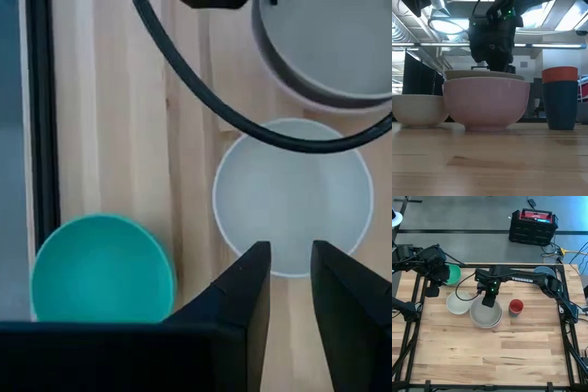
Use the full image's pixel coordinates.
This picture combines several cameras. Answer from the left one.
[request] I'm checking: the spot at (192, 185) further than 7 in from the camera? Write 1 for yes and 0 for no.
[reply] 1
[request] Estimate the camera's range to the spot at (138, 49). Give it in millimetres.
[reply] 451 mm.
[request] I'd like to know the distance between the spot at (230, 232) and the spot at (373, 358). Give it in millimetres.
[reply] 302 mm.
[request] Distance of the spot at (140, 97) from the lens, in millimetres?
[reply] 447 mm.
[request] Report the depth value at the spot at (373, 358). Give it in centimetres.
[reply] 6 cm.
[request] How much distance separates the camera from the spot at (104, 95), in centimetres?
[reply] 46 cm.
